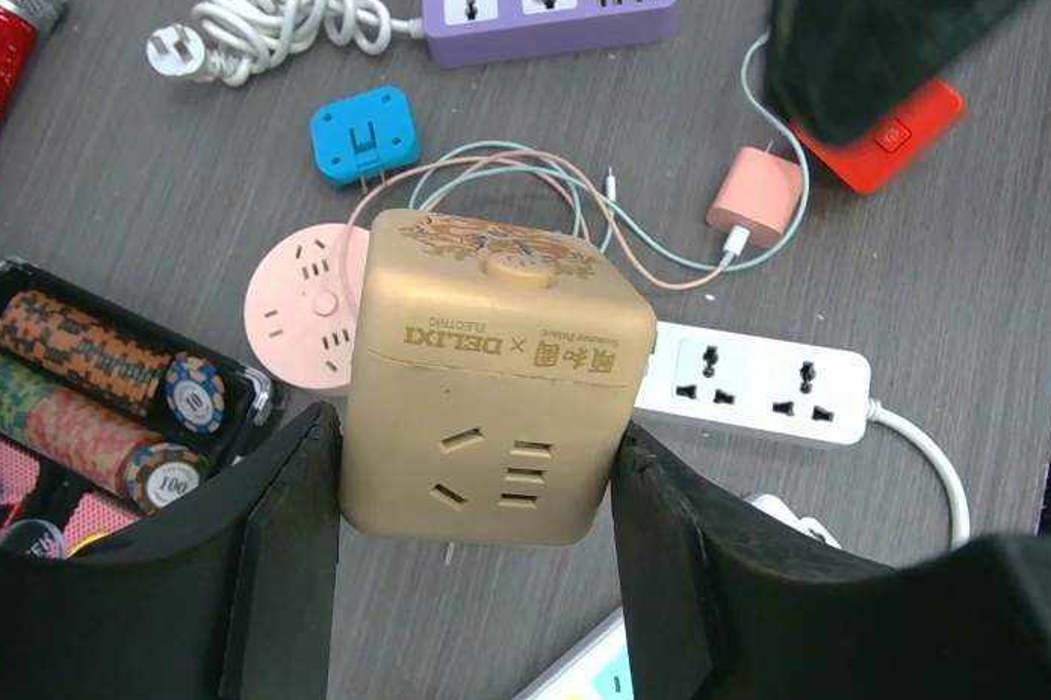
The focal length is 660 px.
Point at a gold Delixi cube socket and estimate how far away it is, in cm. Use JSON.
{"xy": [493, 356], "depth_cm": 11.7}
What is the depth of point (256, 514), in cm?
8.9
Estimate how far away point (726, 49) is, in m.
0.415
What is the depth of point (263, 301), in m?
0.384
